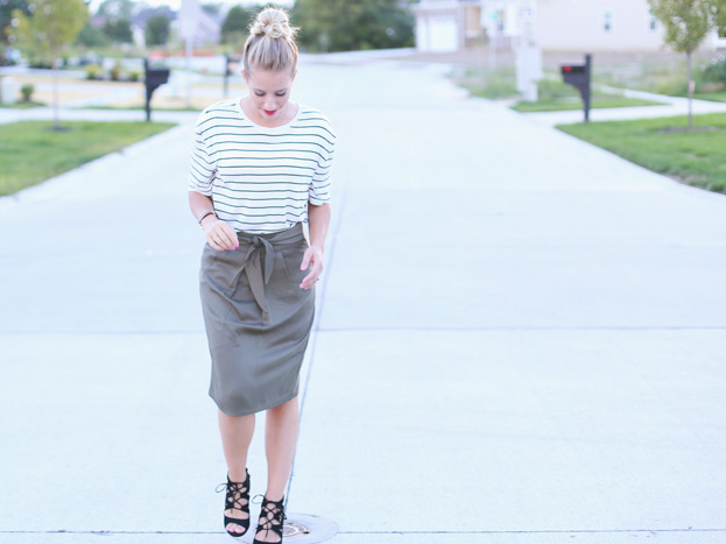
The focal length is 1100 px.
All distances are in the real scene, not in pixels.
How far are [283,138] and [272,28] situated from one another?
37cm

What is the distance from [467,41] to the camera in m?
67.9

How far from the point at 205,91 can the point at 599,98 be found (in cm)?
1405

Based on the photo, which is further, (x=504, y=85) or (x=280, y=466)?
(x=504, y=85)

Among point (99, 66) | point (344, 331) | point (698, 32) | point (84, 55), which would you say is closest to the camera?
point (344, 331)

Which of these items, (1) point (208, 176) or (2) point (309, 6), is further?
(2) point (309, 6)

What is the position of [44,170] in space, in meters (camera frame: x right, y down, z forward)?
(-4.36, -1.39, 14.99)

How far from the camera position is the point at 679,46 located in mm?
17740

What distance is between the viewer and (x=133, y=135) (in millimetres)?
20092

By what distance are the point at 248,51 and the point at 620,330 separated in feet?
13.1

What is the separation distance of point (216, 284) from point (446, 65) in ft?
163

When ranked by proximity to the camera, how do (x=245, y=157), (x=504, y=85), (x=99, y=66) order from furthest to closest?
(x=99, y=66) → (x=504, y=85) → (x=245, y=157)

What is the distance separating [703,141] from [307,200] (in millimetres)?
13047

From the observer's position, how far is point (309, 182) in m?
3.88

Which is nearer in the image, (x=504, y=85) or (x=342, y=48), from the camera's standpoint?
(x=504, y=85)

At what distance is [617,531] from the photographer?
4048 mm

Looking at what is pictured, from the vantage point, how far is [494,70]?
138ft

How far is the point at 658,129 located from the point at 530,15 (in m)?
11.1

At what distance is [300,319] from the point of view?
12.9 feet

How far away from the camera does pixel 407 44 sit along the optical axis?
259ft

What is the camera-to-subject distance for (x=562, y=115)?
2330 cm

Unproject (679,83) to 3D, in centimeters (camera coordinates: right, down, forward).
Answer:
(731, -436, 2571)

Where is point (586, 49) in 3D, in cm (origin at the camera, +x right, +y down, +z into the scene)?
(1096, -1092, 5445)
